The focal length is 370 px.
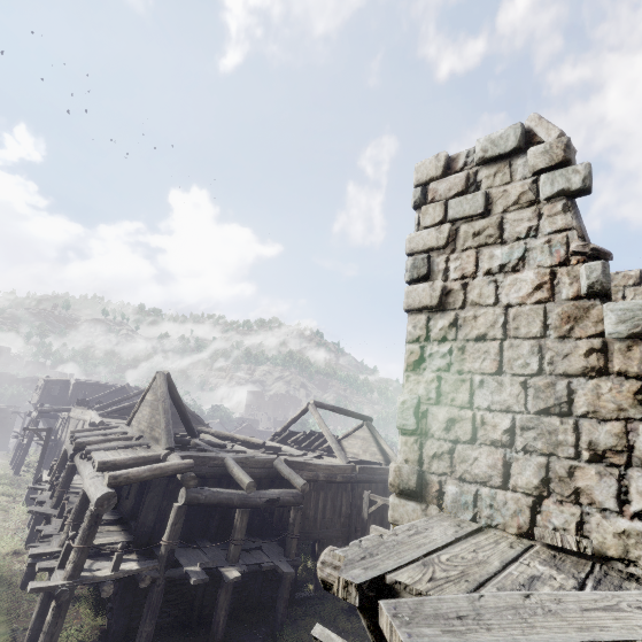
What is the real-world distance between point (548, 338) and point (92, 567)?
13.5m

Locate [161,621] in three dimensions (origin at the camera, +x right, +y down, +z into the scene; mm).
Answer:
(-5462, 10352, 12433)

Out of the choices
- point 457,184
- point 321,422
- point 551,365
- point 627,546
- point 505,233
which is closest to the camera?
point 627,546

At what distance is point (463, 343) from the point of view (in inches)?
180

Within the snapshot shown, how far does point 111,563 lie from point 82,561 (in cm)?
83

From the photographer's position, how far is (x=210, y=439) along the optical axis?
69.8ft

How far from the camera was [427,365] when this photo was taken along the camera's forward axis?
4817 mm

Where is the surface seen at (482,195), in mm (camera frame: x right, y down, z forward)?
(2168, -1661, 4906)

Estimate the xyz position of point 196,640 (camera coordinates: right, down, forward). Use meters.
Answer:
(-4.20, 10.88, 12.27)

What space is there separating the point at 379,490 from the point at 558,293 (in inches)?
713

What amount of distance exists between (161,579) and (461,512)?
10.7m

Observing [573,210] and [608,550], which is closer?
[608,550]

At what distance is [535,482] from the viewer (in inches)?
145

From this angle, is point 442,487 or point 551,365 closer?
point 551,365

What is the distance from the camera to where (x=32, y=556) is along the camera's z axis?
11073mm

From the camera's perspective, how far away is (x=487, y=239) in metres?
4.75

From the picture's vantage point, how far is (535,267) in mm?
4260

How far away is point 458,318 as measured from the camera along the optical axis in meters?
4.71

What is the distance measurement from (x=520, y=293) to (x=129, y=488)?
17189 millimetres

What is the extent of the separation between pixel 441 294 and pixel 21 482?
3548cm

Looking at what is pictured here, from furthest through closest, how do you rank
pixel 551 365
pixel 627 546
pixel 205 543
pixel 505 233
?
pixel 205 543
pixel 505 233
pixel 551 365
pixel 627 546

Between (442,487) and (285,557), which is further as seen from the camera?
(285,557)

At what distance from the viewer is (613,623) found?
189 centimetres
